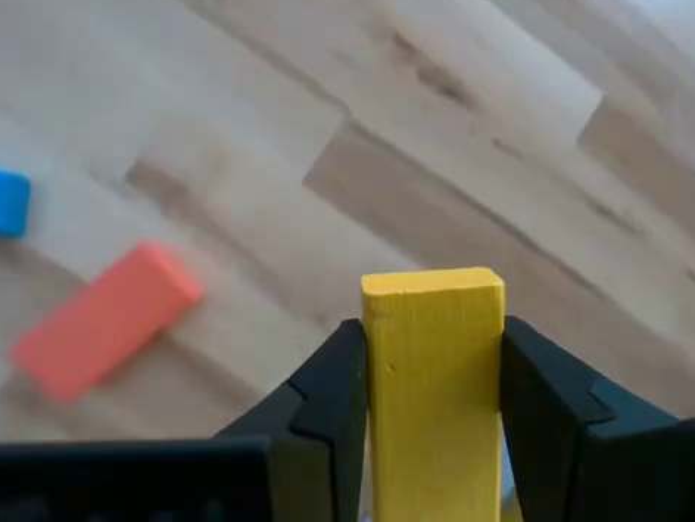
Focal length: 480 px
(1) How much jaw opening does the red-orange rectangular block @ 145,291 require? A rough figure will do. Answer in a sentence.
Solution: To fit around the red-orange rectangular block @ 145,291, the fingers should spread 3 centimeters.
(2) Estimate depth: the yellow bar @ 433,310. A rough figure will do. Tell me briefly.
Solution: The yellow bar @ 433,310 sits 9 centimeters from the camera.
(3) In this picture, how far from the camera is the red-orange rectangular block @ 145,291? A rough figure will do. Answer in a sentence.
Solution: The distance from the camera to the red-orange rectangular block @ 145,291 comes out to 18 centimeters.
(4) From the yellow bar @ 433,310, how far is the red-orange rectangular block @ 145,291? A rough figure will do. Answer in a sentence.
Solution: The Euclidean distance from the yellow bar @ 433,310 to the red-orange rectangular block @ 145,291 measures 13 centimeters.
